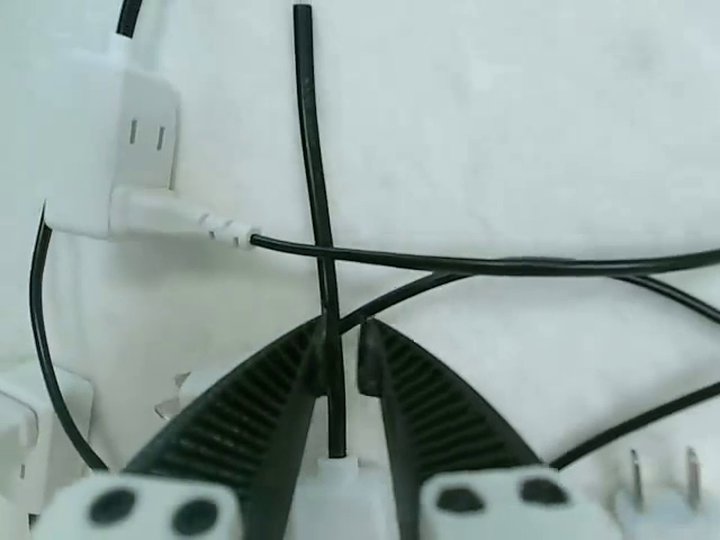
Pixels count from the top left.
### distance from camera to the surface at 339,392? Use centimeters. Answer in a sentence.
Measured from the camera, the surface at 339,392 is 14.1 centimeters away.

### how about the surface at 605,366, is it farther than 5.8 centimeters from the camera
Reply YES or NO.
YES

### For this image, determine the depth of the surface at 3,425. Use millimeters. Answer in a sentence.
Relative to the camera, the surface at 3,425 sits at a depth of 160 millimeters.

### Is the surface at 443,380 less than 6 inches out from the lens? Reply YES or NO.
YES

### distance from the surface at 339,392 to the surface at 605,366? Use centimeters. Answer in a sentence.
From the surface at 339,392 to the surface at 605,366 it is 7.2 centimeters.

